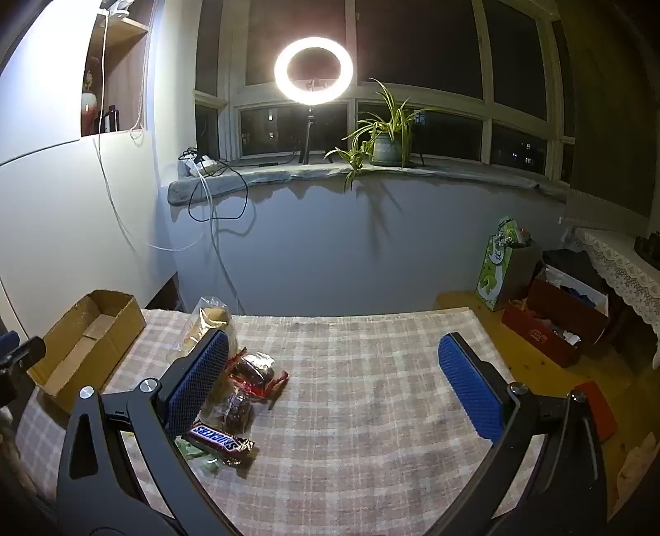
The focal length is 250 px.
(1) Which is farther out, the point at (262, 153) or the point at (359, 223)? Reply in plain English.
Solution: The point at (262, 153), it's more distant.
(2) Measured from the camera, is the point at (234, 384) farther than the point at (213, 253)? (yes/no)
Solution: no
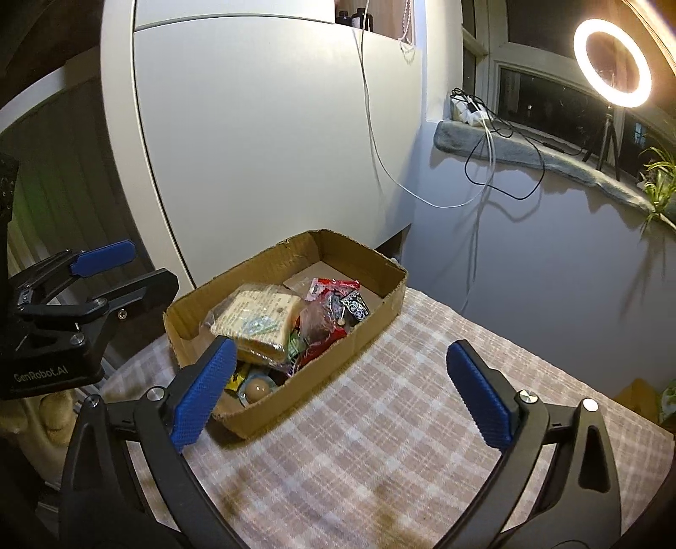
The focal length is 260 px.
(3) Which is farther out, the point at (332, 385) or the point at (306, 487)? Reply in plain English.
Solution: The point at (332, 385), it's more distant.
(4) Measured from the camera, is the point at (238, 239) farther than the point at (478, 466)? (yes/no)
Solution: yes
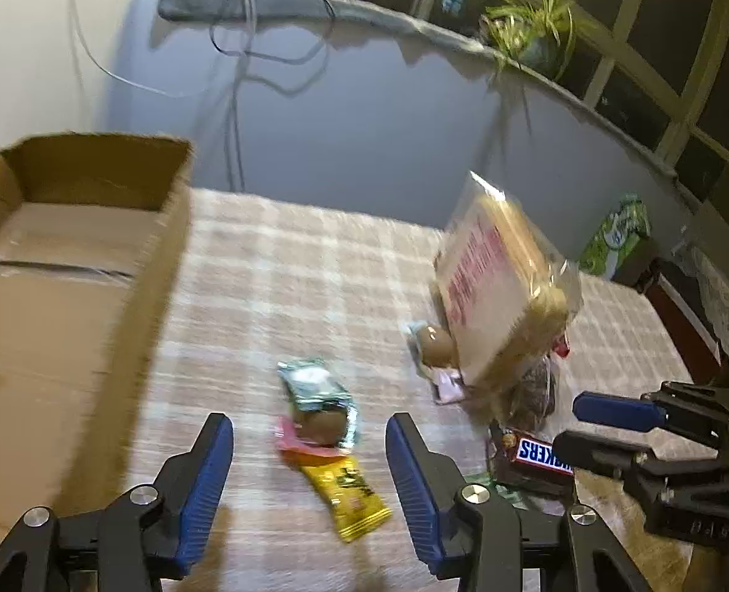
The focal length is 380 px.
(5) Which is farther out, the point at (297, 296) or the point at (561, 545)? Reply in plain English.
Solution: The point at (297, 296), it's more distant.
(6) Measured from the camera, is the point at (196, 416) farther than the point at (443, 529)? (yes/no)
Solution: yes
